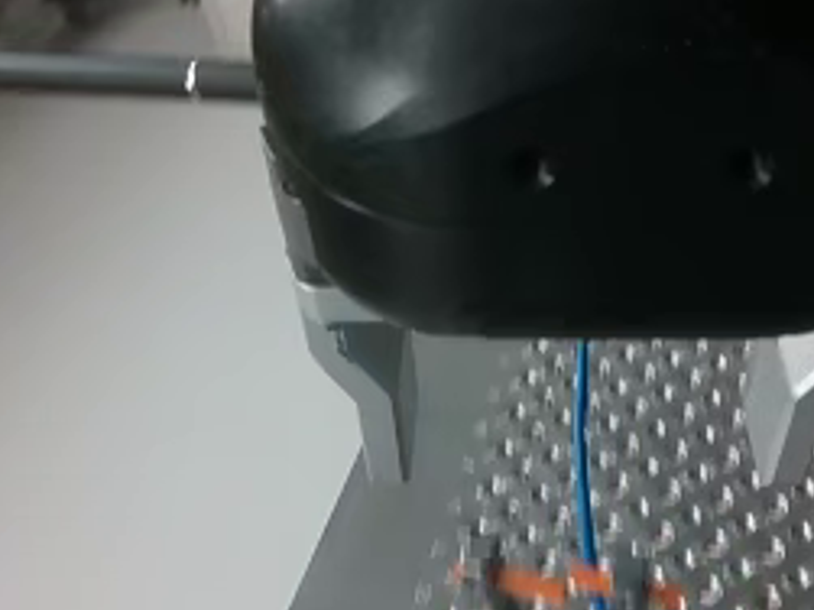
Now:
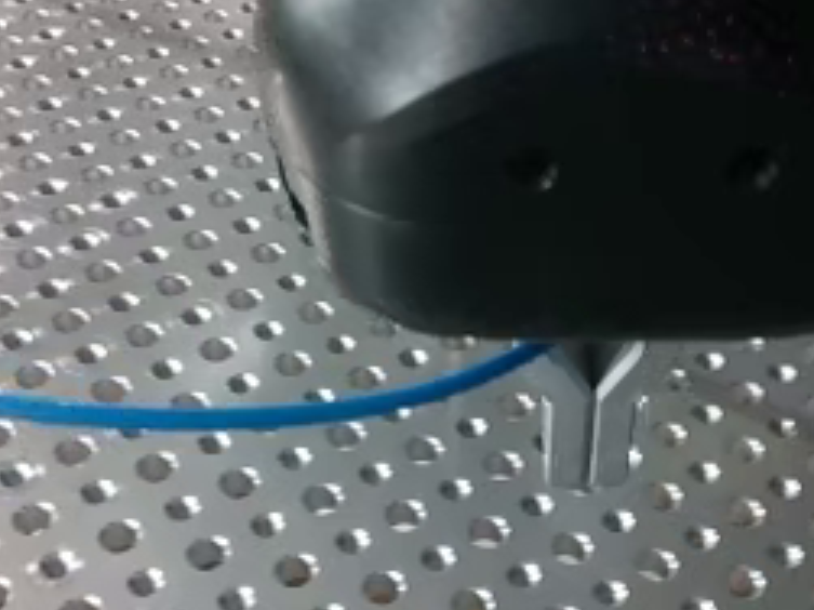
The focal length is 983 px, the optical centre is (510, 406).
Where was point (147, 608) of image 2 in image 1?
out of view
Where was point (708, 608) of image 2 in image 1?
out of view
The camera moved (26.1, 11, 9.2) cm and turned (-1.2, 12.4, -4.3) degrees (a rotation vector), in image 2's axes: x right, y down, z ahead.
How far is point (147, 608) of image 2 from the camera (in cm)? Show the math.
Match in image 1: out of view, so can't triangulate
Depth ≈ 20.7 cm
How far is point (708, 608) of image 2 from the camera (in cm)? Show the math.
Match in image 1: out of view, so can't triangulate
Depth ≈ 21.8 cm
